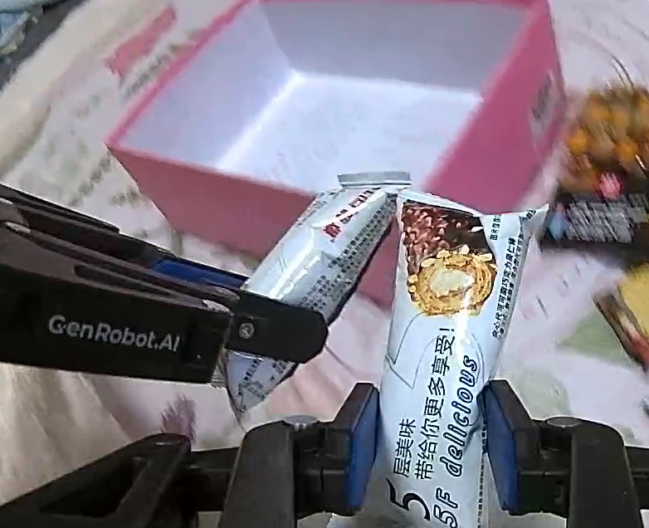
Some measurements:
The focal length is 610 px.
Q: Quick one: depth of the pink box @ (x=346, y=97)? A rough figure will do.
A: I'd say 22 inches.
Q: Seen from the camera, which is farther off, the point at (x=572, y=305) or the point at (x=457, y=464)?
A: The point at (x=572, y=305) is deeper.
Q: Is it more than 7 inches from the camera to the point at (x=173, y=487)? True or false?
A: false
